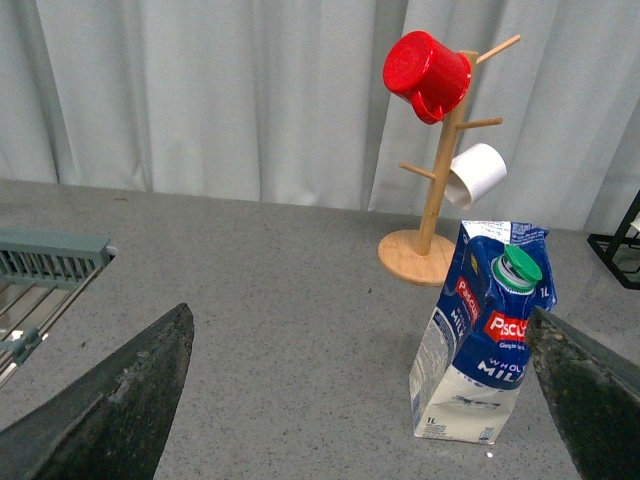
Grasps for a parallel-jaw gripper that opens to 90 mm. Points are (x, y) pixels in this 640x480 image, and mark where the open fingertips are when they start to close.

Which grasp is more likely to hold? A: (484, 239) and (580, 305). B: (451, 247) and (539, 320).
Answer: B

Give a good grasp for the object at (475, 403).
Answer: [[447, 250], [557, 313]]

